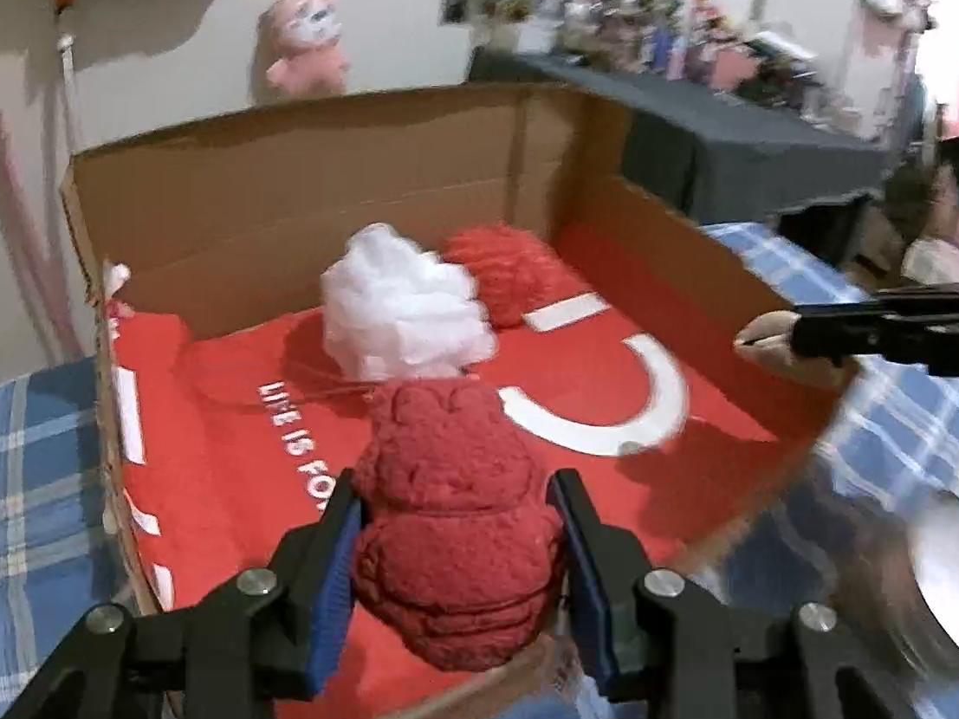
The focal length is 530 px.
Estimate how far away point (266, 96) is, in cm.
98.5
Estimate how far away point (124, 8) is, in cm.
70.0
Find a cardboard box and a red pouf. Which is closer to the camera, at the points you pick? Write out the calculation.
Cardboard box: pixel (229, 215), depth ~ 27.2 cm
Red pouf: pixel (459, 547), depth ~ 8.8 cm
Comparison: 8.8 < 27.2
Closer: red pouf
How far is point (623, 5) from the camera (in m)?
0.98
